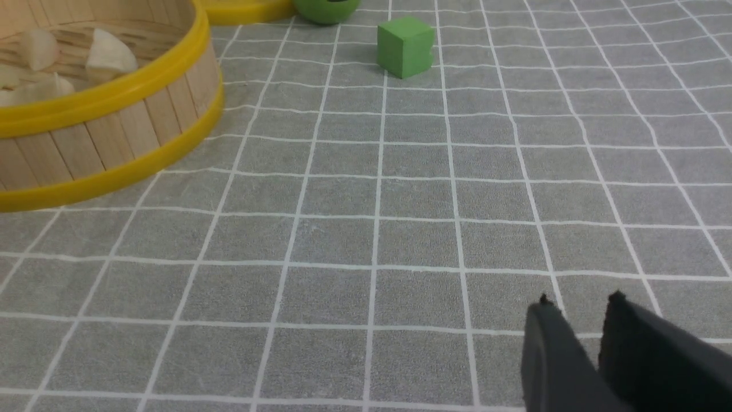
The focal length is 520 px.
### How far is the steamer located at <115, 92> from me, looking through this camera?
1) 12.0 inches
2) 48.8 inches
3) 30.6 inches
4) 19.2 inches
1

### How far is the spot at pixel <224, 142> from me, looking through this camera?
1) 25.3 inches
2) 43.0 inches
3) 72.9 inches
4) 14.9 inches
4

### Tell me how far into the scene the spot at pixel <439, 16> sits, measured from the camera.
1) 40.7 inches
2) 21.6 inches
2

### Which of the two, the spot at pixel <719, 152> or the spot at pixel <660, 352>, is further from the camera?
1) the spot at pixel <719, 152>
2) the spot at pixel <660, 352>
1

